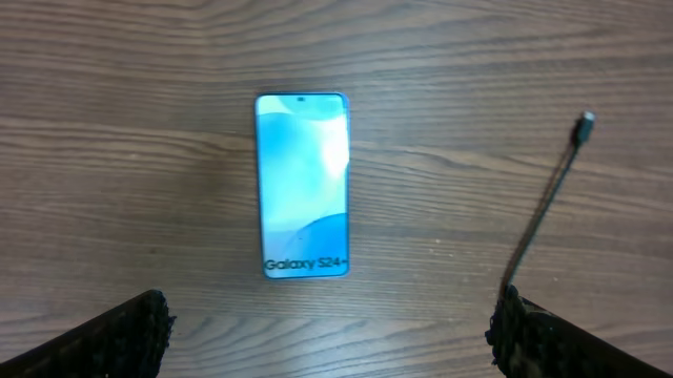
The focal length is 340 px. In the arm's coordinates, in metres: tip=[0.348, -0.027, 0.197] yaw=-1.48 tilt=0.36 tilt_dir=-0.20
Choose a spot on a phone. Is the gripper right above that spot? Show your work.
Phone: at (302, 119)
Where the gripper would land: (311, 203)
Error right in the image ≈ -0.008 m
Error up in the image ≈ 0.069 m
Image right, in the arm's axes = (cos(yaw), sin(yaw)) = (cos(-1.48), sin(-1.48)) = (0.091, -0.996)
Image up, in the arm's axes = (-sin(yaw), cos(yaw)) = (0.996, 0.091)
Move = error right · image right + error up · image up = -0.008 · (0.091, -0.996) + 0.069 · (0.996, 0.091) = (0.068, 0.014) m
Goal = tip + move = (0.348, -0.027) + (0.068, 0.014) = (0.416, -0.013) m
Length of the move = √(0.068² + 0.014²) = 0.069 m
Lined up (within 0.02 m)? 0.069 ≥ 0.02, so no
